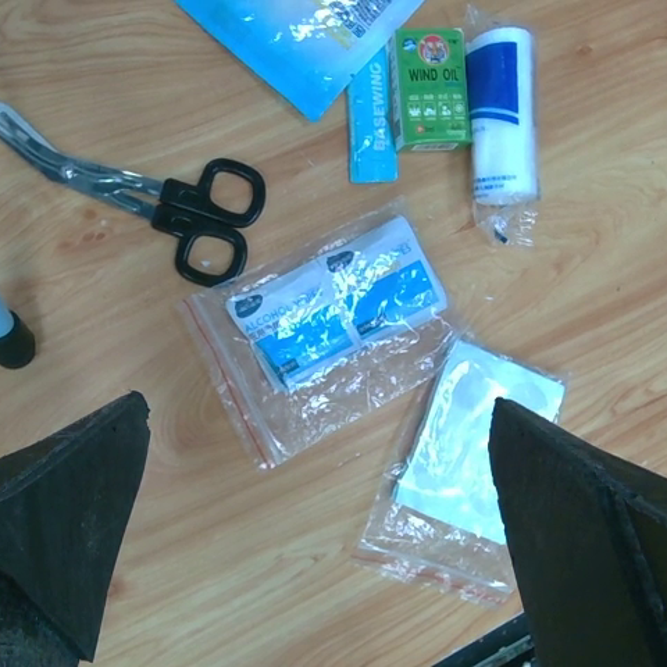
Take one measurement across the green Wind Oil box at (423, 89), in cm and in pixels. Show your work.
True size ≈ 3.8 cm
Endpoints: (390, 91), (466, 87)
Size in pixels = √((466 - 390)² + (91 - 87)²) = 76 px
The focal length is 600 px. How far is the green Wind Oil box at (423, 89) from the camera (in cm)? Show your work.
Depth = focal length · true size / size in pixels = 600 · 3.8 / 76 = 30.0 cm
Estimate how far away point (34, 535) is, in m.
0.09
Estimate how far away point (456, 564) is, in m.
0.31
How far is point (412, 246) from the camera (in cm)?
30.0
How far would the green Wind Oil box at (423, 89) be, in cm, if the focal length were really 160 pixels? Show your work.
Depth = focal length · true size / size in pixels = 160 · 3.8 / 76 = 8.0 cm
